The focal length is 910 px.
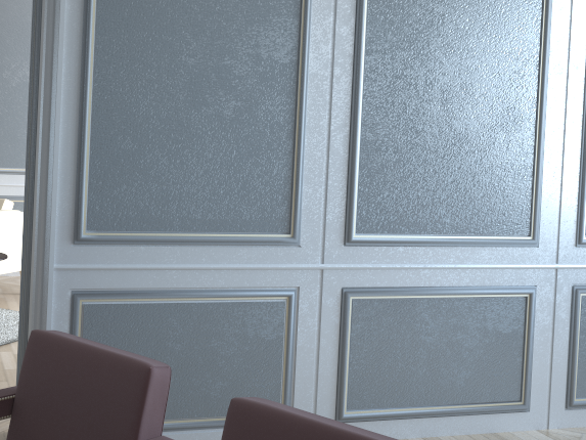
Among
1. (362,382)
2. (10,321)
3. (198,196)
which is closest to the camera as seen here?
(198,196)

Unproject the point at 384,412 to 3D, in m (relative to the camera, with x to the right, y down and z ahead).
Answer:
(0.34, 0.72, 3.53)

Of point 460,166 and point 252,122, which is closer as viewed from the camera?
point 252,122

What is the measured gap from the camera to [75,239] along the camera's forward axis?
3.01 meters

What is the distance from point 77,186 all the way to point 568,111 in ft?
6.52

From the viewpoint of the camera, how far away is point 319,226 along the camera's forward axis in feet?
11.0

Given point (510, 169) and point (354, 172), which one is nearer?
point (354, 172)

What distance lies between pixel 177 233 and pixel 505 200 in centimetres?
134

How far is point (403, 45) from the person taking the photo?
11.2 feet

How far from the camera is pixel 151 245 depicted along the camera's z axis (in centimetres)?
313

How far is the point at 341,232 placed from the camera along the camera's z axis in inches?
134

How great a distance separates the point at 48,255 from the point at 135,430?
1156mm

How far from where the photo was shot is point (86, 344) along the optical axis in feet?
7.06

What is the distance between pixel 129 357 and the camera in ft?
6.76

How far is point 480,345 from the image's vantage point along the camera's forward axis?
145 inches

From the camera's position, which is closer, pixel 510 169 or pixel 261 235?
pixel 261 235

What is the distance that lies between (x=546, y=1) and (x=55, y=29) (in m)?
1.93

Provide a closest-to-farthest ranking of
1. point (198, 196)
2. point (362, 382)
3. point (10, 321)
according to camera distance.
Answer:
point (198, 196) → point (362, 382) → point (10, 321)

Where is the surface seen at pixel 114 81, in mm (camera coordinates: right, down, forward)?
(-604, -467, 3006)

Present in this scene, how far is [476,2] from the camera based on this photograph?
3503mm

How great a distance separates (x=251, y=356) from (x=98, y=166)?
89 centimetres

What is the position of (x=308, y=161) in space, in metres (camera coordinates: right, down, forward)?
(0.06, -0.21, 3.31)

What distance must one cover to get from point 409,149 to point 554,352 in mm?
1061
